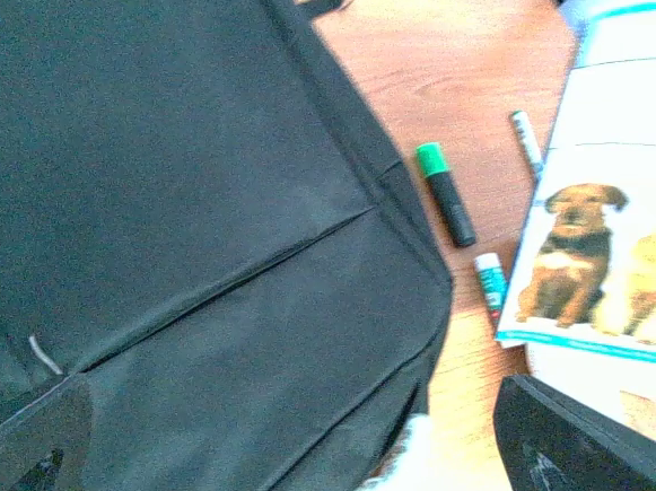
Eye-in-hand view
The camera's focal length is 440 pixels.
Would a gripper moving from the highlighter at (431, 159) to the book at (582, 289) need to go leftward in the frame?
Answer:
no
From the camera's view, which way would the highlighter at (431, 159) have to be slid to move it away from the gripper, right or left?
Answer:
right
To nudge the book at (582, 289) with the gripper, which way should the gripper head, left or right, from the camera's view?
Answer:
right
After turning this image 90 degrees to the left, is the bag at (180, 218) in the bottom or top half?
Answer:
bottom
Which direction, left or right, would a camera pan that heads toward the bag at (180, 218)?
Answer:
left
